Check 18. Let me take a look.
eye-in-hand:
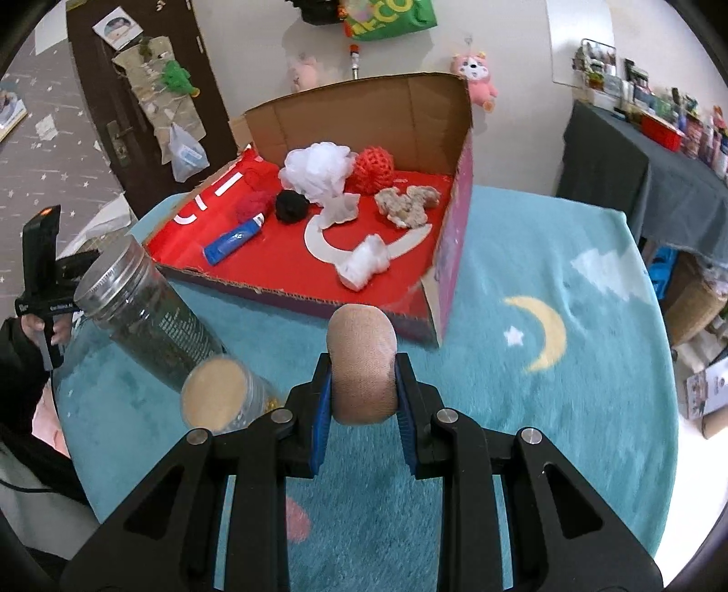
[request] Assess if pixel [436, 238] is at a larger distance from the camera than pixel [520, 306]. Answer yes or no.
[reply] yes
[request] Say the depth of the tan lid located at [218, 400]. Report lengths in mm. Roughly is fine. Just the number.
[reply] 98
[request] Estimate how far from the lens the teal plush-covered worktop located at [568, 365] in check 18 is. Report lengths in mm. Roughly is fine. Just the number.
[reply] 147
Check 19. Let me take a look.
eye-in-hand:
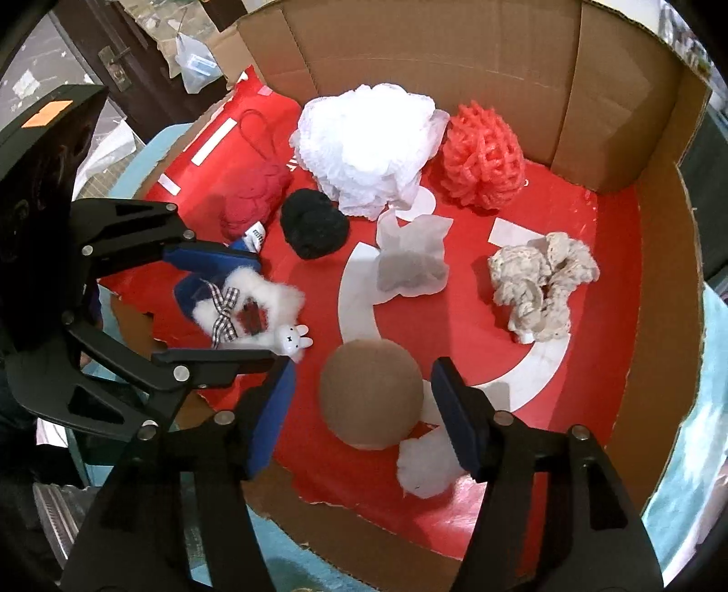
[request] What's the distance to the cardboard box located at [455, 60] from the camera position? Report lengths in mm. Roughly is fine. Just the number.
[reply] 130
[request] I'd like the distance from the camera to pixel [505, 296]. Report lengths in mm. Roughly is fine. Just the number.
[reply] 117
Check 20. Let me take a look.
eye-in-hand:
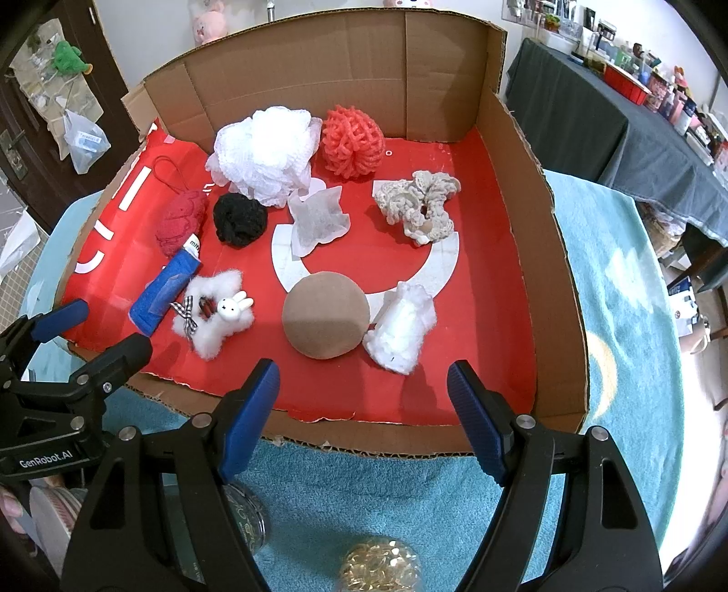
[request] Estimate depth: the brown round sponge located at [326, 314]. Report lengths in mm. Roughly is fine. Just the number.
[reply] 164
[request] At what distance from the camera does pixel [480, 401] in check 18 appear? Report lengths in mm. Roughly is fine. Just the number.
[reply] 150
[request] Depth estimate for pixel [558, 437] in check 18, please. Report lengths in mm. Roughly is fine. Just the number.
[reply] 119
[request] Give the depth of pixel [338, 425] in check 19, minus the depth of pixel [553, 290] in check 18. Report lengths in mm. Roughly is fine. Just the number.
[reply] -64
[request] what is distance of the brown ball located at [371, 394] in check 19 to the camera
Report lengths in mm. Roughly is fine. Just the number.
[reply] 128
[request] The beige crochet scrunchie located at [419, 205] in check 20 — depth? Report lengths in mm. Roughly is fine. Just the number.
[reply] 167
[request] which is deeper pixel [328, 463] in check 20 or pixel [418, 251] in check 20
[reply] pixel [418, 251] in check 20
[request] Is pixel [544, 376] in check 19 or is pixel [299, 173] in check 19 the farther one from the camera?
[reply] pixel [299, 173] in check 19
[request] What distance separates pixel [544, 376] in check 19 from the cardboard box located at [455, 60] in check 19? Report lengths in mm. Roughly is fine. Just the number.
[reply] 200
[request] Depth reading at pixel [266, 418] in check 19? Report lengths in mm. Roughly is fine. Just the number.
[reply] 80
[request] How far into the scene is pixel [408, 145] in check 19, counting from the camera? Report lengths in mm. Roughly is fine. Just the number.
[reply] 134
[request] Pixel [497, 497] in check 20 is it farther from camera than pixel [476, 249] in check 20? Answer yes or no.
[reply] no
